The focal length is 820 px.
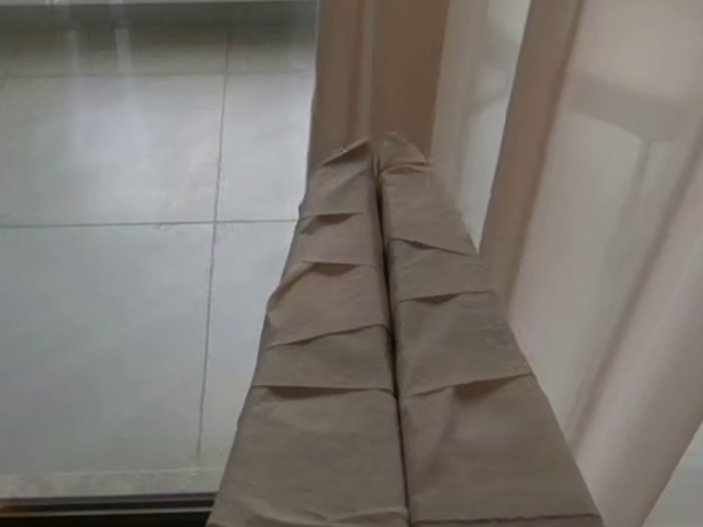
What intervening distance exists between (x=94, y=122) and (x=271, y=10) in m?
0.63

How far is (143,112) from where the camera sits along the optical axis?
6.443 ft

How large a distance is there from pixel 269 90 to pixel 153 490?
1.09m

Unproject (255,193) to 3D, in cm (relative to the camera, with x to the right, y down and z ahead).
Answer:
(-21.7, -15.5, 181.2)

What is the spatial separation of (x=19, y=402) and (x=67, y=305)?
218mm

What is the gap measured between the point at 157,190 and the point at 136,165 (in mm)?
99

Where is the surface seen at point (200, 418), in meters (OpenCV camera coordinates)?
(-0.264, 0.272, 1.425)

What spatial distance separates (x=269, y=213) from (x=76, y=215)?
417mm

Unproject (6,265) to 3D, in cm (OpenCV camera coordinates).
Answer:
(-70.4, 0.6, 162.1)

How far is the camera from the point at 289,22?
7.345 feet

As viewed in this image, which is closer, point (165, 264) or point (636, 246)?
point (636, 246)

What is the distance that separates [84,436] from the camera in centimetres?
138.8

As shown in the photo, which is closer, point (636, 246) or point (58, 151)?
point (636, 246)

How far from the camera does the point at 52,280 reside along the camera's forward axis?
160.4 cm

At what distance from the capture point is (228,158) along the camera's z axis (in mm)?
1875

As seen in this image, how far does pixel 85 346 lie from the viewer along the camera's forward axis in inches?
59.20

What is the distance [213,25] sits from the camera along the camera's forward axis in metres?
2.22

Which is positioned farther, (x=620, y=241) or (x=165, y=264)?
(x=165, y=264)

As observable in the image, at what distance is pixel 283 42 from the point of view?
7.164ft

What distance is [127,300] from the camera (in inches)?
62.27

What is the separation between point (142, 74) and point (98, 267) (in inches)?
26.24
